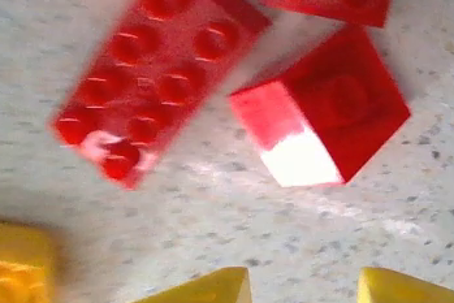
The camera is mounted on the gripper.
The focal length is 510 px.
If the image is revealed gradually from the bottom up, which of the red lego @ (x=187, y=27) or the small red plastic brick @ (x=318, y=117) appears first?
the small red plastic brick
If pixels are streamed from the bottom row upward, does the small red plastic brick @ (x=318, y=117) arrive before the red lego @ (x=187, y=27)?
yes
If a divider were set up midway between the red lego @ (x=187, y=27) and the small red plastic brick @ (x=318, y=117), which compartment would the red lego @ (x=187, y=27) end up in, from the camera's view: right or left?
left
